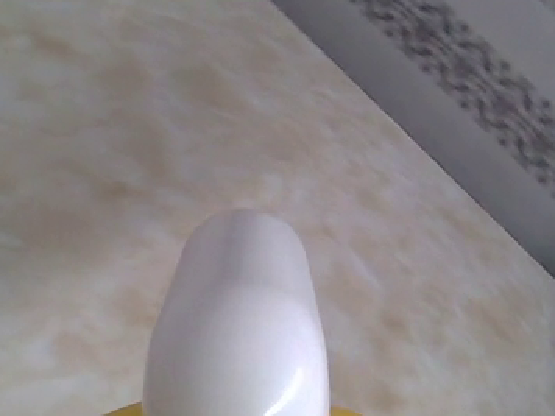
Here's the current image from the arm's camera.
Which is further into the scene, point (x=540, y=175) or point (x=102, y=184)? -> point (x=540, y=175)
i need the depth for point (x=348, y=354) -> 0.397 m
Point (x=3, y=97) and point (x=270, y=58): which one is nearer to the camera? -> point (x=3, y=97)
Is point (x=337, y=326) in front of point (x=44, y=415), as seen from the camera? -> no
